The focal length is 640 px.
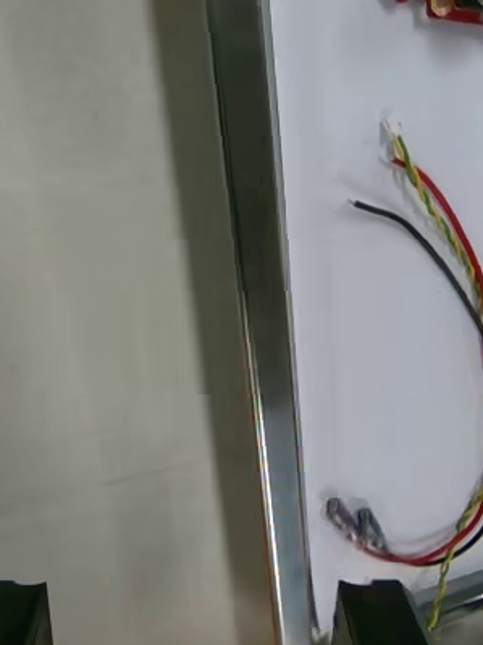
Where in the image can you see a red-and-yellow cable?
(477, 293)

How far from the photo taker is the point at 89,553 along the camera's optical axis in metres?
0.203

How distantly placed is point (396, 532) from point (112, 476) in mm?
114

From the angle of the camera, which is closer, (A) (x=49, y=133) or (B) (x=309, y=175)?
(A) (x=49, y=133)

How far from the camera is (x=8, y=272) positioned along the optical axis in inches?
6.28

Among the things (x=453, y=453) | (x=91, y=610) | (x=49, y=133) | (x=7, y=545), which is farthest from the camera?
(x=453, y=453)

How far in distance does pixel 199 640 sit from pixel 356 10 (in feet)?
0.699

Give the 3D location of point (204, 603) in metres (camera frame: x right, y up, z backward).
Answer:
(-0.013, -0.099, -0.228)

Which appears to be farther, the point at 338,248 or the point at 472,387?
the point at 472,387

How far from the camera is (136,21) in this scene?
147 millimetres

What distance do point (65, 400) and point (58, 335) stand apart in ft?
0.066

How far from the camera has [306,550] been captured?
0.197 metres

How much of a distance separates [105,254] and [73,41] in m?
0.053

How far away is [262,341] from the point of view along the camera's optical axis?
166mm

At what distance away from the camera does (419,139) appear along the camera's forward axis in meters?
0.184

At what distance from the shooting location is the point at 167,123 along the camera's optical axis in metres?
0.158

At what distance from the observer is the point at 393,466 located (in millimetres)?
231

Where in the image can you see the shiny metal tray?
[244, 259]

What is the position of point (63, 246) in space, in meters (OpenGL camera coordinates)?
(-0.046, 0.020, -0.162)
